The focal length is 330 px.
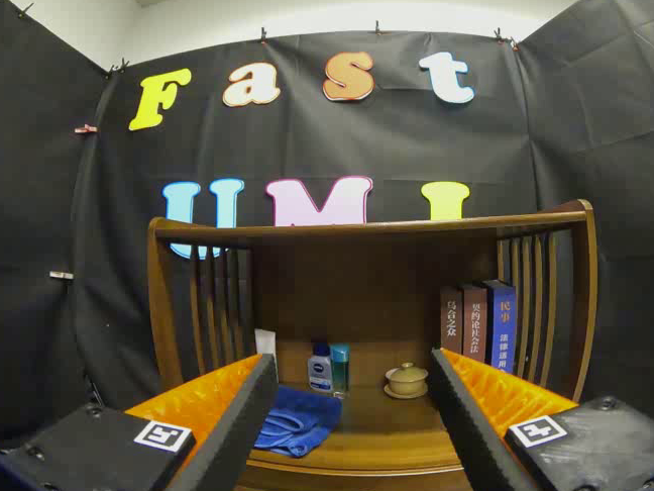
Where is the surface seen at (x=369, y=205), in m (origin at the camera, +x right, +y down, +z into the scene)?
(0.140, -0.149, 1.067)

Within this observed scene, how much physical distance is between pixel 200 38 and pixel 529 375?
85.86 inches

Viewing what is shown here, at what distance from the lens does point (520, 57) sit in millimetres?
1121

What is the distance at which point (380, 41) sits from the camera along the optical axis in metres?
1.223

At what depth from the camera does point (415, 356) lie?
66.7 cm

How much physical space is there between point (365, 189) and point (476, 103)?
628 mm

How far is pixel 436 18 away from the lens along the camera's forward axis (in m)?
1.301

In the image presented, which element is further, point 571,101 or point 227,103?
point 227,103

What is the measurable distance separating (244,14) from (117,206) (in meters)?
1.465

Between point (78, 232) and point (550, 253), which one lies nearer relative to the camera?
point (550, 253)

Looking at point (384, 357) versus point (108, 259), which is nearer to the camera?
point (384, 357)

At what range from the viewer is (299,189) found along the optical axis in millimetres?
1096

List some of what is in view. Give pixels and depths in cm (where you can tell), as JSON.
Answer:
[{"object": "saucer", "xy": [417, 395], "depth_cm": 56.5}, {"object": "folded blue cloth", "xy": [300, 424], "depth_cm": 41.5}, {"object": "brown wooden cabinet", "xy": [358, 488]}]

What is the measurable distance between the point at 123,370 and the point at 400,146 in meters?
1.544

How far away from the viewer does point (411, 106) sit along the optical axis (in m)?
1.125

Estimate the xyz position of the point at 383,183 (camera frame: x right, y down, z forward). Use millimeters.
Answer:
(187, -237, 1077)

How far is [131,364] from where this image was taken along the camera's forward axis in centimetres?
114.5

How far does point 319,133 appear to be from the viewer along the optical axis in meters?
1.139
